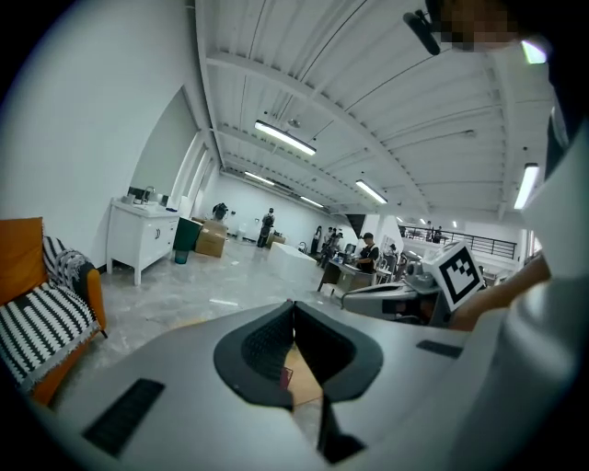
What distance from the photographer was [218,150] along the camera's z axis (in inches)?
143.03

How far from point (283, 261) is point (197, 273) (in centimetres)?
175.0

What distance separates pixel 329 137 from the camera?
221.4 centimetres

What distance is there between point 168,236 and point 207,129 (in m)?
2.519

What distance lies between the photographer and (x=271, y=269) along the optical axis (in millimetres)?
3227

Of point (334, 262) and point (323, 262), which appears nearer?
point (334, 262)

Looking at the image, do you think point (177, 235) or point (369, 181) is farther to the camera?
point (369, 181)

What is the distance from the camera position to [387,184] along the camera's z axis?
2958mm

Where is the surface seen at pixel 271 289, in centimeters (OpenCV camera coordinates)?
(-36.5, 90.9, 224.7)

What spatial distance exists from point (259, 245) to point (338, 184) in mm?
3292

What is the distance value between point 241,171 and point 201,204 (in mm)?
1855

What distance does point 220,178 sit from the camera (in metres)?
4.384

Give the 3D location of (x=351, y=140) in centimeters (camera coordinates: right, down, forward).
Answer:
(103.4, -169.4, 207.5)

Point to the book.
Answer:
(285, 374)

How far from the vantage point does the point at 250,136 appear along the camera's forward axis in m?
2.849

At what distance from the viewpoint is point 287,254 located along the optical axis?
3.009 metres

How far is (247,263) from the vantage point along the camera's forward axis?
121.73 inches

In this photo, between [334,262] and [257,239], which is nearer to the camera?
[334,262]
